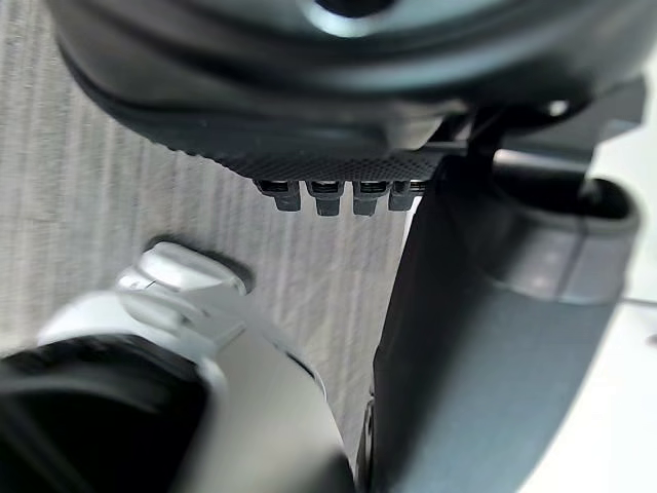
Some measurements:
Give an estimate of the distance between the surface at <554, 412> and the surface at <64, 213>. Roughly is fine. Straight line: 667 mm.
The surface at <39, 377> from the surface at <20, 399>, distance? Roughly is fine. Best guess: 11 mm.
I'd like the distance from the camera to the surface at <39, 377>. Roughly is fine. I'd say 93 mm.
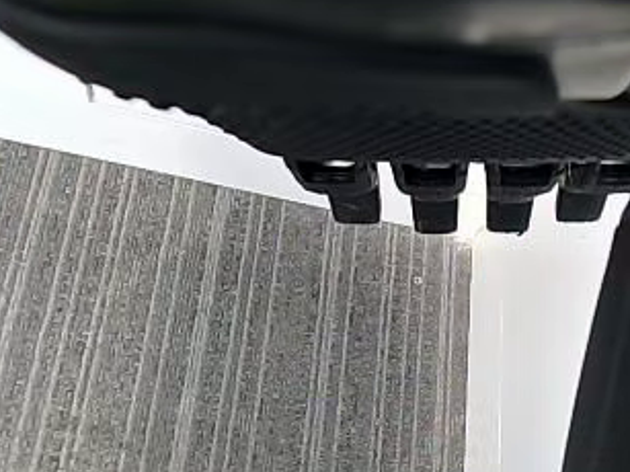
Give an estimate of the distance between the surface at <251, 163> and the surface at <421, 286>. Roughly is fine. Straight line: 216 mm.
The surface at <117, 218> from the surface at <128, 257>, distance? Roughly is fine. Best guess: 42 mm.
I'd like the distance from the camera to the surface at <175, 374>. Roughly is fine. I'd say 620 mm.
